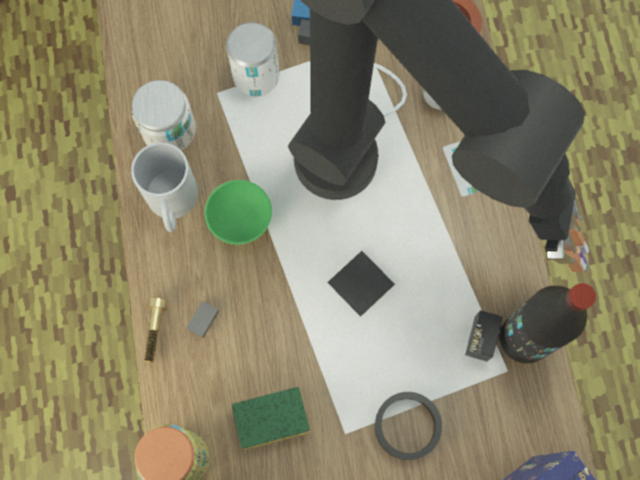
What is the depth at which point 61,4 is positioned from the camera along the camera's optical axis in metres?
2.409

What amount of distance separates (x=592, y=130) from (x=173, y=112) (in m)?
1.371

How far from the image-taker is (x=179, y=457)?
3.674 feet

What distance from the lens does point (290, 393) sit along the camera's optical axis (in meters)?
1.244

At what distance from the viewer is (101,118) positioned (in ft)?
7.608

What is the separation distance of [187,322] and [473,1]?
696 mm

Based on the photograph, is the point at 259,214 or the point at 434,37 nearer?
the point at 434,37

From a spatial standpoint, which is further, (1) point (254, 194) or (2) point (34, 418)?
(2) point (34, 418)

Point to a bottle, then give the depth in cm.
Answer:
[546, 322], 109.5 cm

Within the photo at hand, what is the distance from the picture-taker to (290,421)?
48.57 inches

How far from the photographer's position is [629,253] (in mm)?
2216

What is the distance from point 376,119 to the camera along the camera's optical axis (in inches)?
49.21

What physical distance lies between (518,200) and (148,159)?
1.954 feet

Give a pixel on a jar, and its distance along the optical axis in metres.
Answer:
(163,114), 1.296 metres

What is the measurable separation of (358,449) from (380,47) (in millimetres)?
634

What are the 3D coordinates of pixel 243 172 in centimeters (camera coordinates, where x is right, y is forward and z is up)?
(-11.9, 137.5, 10.5)

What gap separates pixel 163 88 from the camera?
4.287 feet

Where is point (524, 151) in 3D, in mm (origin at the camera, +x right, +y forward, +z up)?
(204, 884, 88)

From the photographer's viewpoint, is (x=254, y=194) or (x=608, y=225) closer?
(x=254, y=194)
